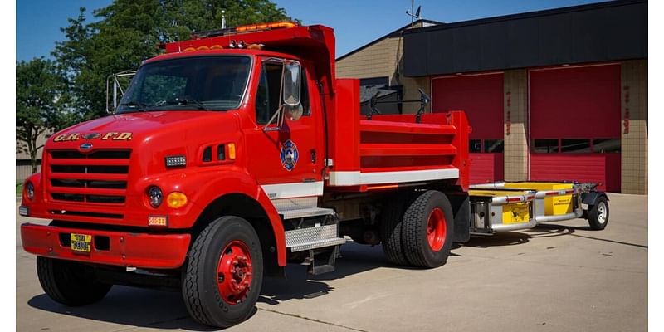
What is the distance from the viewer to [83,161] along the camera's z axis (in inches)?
275

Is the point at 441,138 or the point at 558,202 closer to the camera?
the point at 441,138

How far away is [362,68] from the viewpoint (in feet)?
108

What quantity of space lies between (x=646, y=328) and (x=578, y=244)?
234 inches

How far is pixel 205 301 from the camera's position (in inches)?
263

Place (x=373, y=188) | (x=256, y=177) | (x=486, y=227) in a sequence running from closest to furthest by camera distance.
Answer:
(x=256, y=177)
(x=373, y=188)
(x=486, y=227)

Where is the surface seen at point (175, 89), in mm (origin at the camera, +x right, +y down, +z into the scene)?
(-1749, -858, 8055)

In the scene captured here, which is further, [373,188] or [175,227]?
[373,188]

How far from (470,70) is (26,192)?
21.8 m

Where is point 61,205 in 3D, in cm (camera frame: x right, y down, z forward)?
(-268, 39, 714)

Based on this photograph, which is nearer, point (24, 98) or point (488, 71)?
point (488, 71)

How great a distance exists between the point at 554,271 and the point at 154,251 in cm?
597

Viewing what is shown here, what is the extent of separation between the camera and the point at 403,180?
33.2 feet

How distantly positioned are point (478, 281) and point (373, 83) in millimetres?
23317

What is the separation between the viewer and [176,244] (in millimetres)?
6465

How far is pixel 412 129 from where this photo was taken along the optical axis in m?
10.3

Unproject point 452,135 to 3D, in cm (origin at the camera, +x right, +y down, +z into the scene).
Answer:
(192, -48, 1143)

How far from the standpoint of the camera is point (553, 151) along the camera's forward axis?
26.3 m

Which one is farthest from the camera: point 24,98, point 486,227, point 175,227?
point 24,98

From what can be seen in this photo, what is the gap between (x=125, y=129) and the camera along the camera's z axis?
7016 mm

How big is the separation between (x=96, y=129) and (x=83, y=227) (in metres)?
0.99

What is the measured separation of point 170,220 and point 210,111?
152 cm

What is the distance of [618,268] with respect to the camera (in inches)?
404
